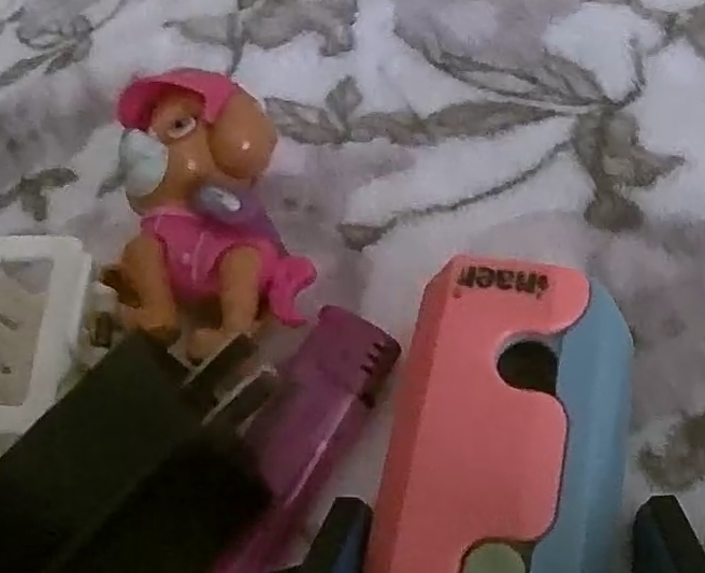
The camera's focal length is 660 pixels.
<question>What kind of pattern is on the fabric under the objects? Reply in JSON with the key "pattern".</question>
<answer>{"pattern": "leafy floral"}</answer>
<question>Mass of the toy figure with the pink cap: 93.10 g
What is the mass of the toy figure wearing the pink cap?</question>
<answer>The toy figure's mass is 93.10 g.</answer>
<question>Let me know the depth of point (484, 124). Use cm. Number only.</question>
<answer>17</answer>
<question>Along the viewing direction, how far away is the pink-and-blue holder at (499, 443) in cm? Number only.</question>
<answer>11</answer>
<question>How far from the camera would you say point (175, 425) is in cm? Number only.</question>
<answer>10</answer>
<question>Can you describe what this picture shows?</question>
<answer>A small toy figure in a pink cap, a black plug, a purple translucent item, a pink-and-blue object and part of a white frame lie on patterned fabric, with dark gripper tips at the bottom edge.</answer>
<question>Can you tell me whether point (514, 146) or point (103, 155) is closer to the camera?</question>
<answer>point (514, 146)</answer>
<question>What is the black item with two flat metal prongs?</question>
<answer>A power adapter plug</answer>
